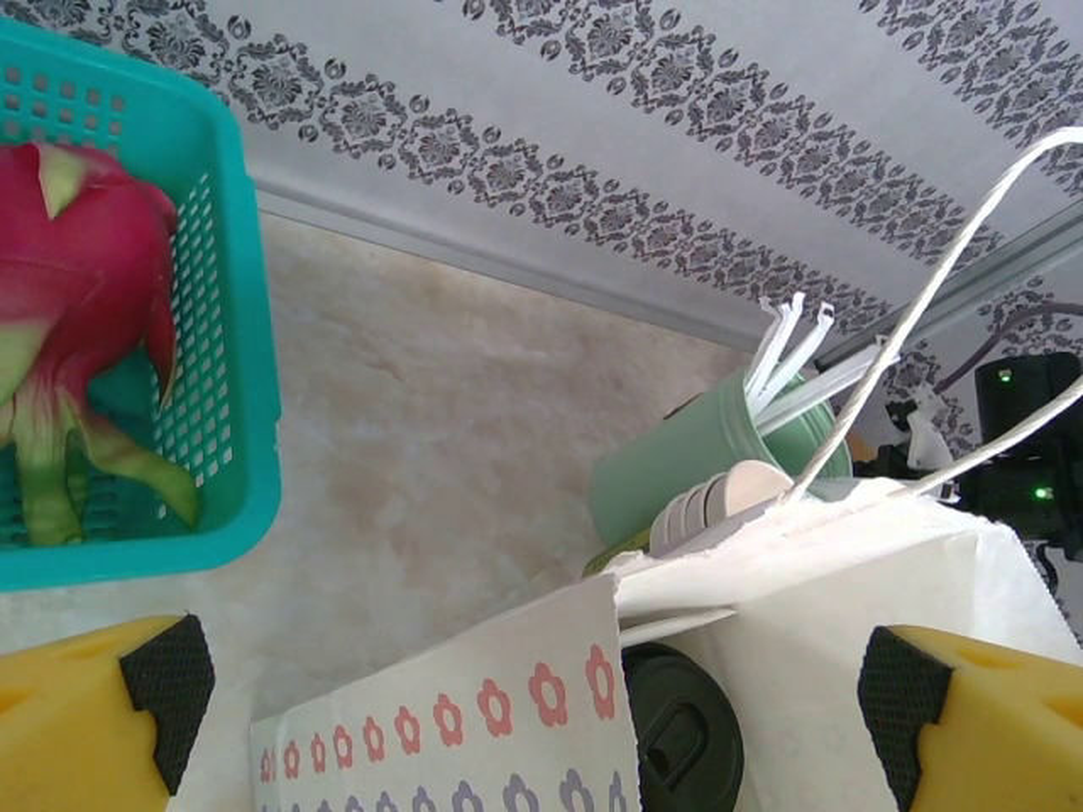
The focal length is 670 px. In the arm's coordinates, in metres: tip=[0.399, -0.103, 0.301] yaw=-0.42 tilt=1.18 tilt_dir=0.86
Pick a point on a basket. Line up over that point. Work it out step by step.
Basket: at (70, 92)
Going straight down, the gripper lands: below the image
Error right in the image ≈ -0.148 m
Error up in the image ≈ 0.289 m
Image right, in the arm's axes = (cos(yaw), sin(yaw)) = (cos(-0.42), sin(-0.42)) = (0.913, -0.408)
Image up, in the arm's axes = (-sin(yaw), cos(yaw)) = (0.408, 0.913)
Move = error right × image right + error up × image up = -0.148 × (0.913, -0.408) + 0.289 × (0.408, 0.913) = (-0.017, 0.324) m
New position = tip + move = (0.399, -0.103) + (-0.017, 0.324) = (0.382, 0.221) m
Distance to move = √((-0.017)² + 0.324²) = 0.324 m
Lined up before the move (within 0.02 m)? 0.324 ≥ 0.02, so no
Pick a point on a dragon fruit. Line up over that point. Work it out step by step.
Dragon fruit: at (88, 229)
Going straight down, the gripper lands: below the image
Error right in the image ≈ -0.109 m
Error up in the image ≈ 0.200 m
Image right, in the arm's axes = (cos(yaw), sin(yaw)) = (cos(-0.42), sin(-0.42)) = (0.913, -0.408)
Image up, in the arm's axes = (-sin(yaw), cos(yaw)) = (0.408, 0.913)
Move = error right × image right + error up × image up = -0.109 × (0.913, -0.408) + 0.200 × (0.408, 0.913) = (-0.018, 0.227) m
New position = tip + move = (0.399, -0.103) + (-0.018, 0.227) = (0.381, 0.124) m
Distance to move = √((-0.018)² + 0.227²) = 0.228 m
Lined up before the move (within 0.02 m)? 0.228 ≥ 0.02, so no
